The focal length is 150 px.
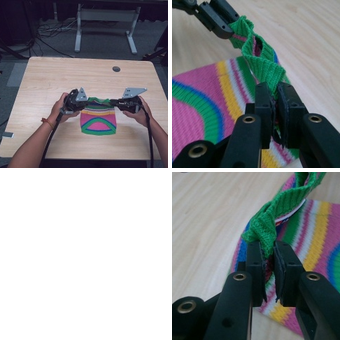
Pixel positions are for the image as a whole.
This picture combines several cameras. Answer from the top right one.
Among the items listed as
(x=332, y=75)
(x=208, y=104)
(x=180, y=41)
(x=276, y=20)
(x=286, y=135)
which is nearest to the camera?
(x=286, y=135)

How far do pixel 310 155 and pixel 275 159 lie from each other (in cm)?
10.1

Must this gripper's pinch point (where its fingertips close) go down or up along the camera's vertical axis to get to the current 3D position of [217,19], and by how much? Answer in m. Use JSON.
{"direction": "up", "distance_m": 0.075}

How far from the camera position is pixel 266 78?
10.4 cm

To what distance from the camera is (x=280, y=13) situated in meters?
0.330

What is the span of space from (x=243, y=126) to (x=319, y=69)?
213 millimetres

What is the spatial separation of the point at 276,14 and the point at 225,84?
0.211 meters

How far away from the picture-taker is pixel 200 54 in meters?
0.247

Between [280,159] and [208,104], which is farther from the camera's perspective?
[208,104]

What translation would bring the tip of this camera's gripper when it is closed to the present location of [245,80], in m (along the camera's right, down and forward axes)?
(-0.026, -0.013, 0.101)

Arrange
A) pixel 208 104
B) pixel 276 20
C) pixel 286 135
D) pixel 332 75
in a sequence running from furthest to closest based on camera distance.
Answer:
pixel 276 20 → pixel 332 75 → pixel 208 104 → pixel 286 135

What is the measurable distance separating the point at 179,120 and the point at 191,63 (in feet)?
0.303

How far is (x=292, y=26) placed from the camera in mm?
304

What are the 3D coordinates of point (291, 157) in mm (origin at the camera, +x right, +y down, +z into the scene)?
(38, 78, 159)

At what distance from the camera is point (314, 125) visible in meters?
0.063

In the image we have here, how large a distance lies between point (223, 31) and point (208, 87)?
0.084m

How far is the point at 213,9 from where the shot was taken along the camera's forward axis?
0.159 metres

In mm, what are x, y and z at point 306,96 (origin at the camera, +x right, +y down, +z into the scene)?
(70, 18, 210)

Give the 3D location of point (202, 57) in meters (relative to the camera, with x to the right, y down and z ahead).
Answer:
(-0.085, -0.043, 0.244)

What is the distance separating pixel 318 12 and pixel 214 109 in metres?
0.314

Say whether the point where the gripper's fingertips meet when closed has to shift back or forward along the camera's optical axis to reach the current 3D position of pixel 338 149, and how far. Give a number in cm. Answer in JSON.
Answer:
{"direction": "back", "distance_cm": 6.1}

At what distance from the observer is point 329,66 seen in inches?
9.71

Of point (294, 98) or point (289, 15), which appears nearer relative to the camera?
point (294, 98)

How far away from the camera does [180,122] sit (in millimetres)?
179

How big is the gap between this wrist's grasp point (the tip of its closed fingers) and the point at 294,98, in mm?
33

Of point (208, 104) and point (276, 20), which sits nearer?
point (208, 104)

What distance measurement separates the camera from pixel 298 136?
7.5 cm
